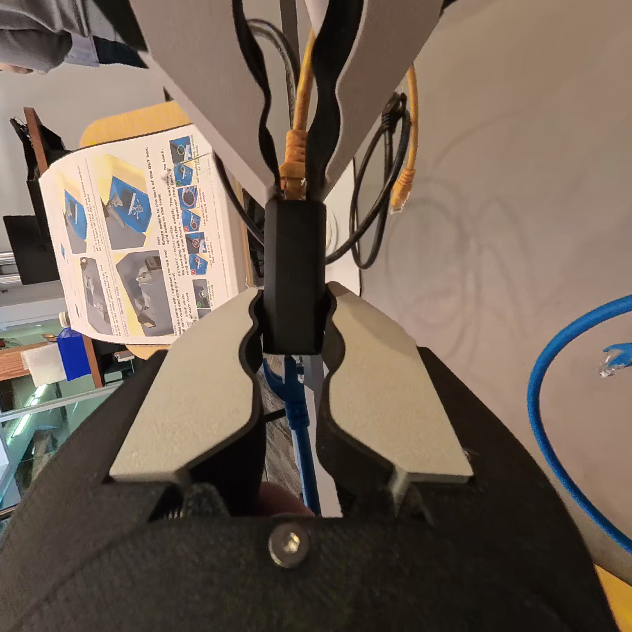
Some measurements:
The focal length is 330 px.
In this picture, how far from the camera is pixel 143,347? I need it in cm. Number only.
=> 49.6
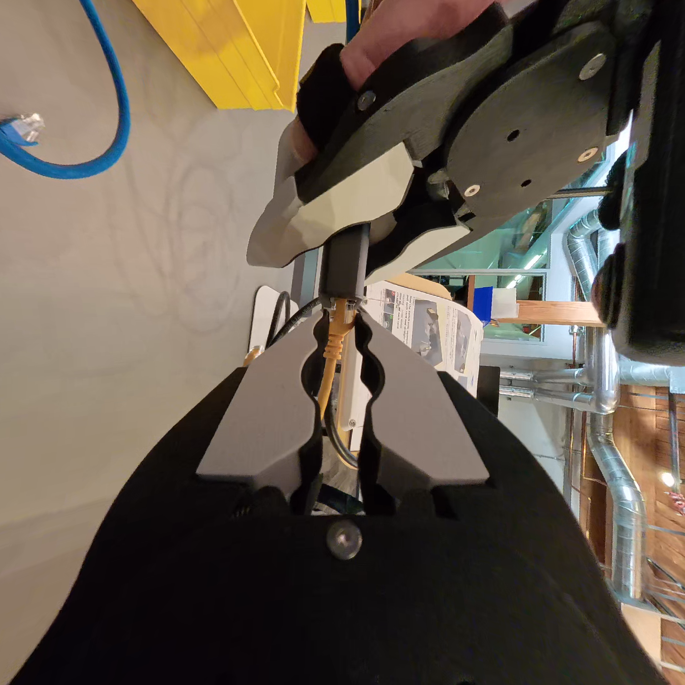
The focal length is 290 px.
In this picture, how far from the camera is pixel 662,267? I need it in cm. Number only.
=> 6.4
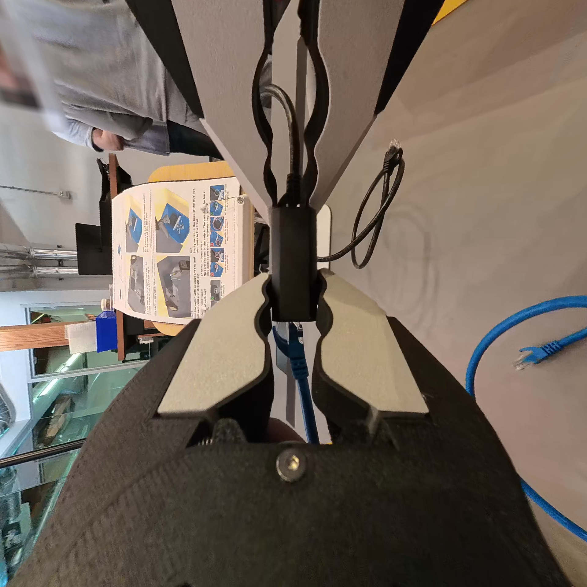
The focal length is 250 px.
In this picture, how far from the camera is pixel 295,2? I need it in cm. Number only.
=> 58.5
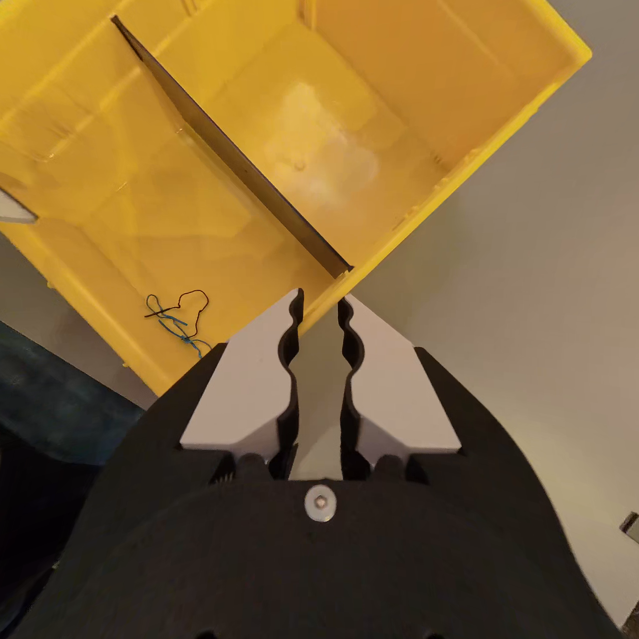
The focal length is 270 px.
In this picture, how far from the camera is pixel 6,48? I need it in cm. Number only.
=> 13.6
